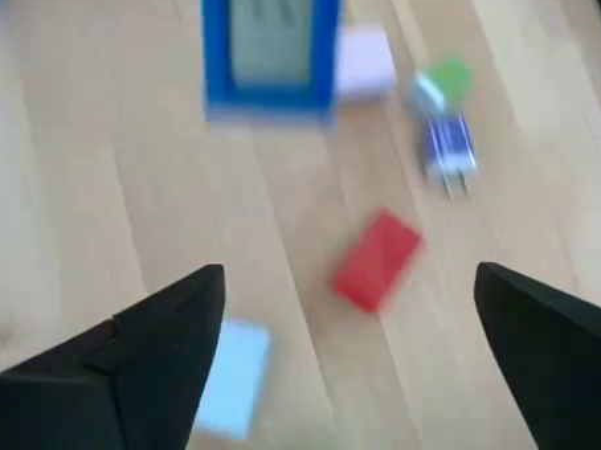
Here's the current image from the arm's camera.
<question>If the two objects were actually the same size, which would look bigger in the image, the blue clock or the red block @ [376, 262]?</question>
<answer>the blue clock</answer>
<question>If both were identical tools, which would look larger to this wrist camera, the red block @ [376, 262] or the blue clock?</question>
<answer>the blue clock</answer>
<question>Taking horizontal pixel position as a number rising toward the right, does the blue clock score higher than the red block @ [376, 262]?</question>
<answer>no</answer>
<question>Suppose a detector swapped the horizontal pixel positions of the red block @ [376, 262] and the blue clock, with x growing rightward. Would the x-value it gives the red block @ [376, 262] be too large or too small?</question>
<answer>too small</answer>
